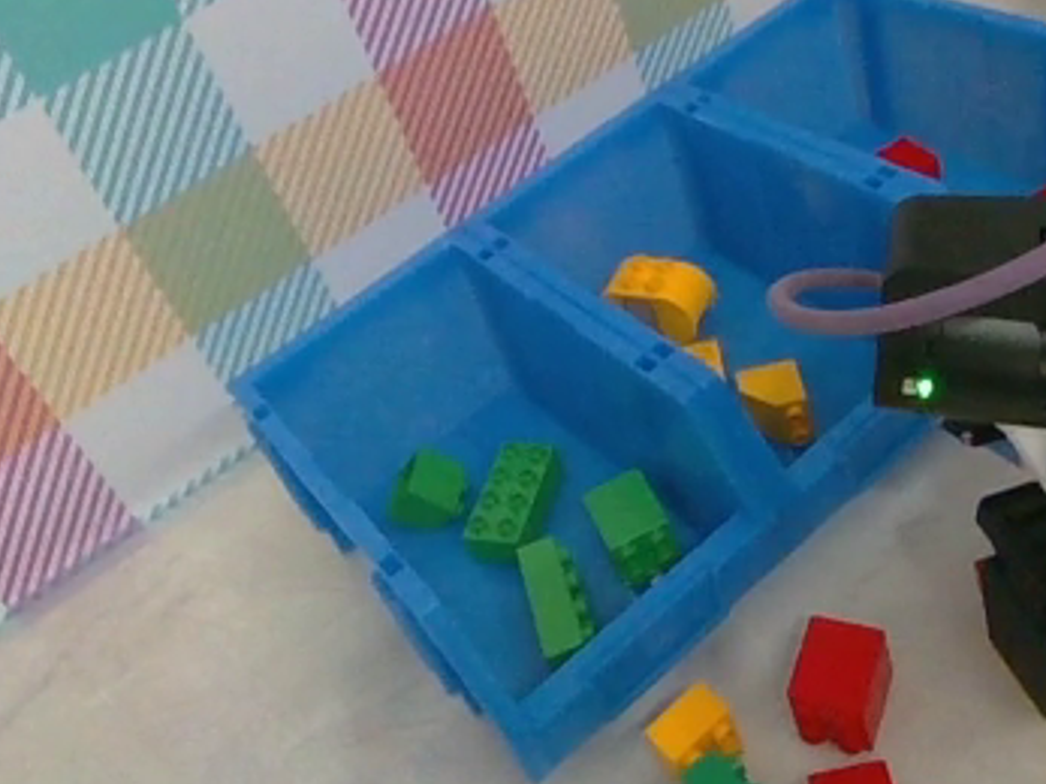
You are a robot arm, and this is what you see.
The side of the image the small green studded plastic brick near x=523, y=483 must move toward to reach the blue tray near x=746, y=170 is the right.
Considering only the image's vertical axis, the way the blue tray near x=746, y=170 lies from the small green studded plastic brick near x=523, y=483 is up.
